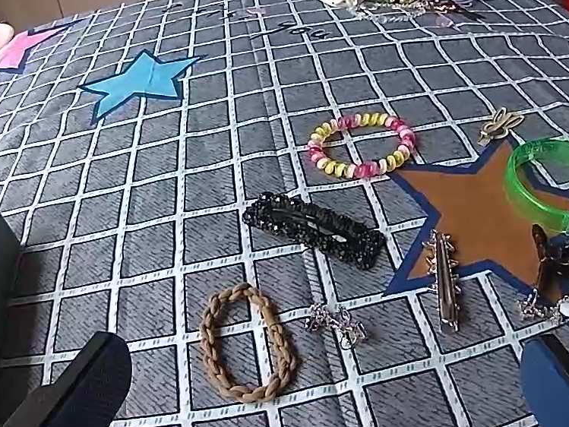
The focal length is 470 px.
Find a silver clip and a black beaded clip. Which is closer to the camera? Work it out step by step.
Silver clip: pixel (443, 264), depth ≈ 23.5 cm
Black beaded clip: pixel (312, 226), depth ≈ 26.2 cm
Compare the depths: 23.5 < 26.2
Closer: silver clip
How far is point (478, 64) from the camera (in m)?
0.40
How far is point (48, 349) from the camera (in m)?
0.21
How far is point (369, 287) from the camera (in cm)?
23.6
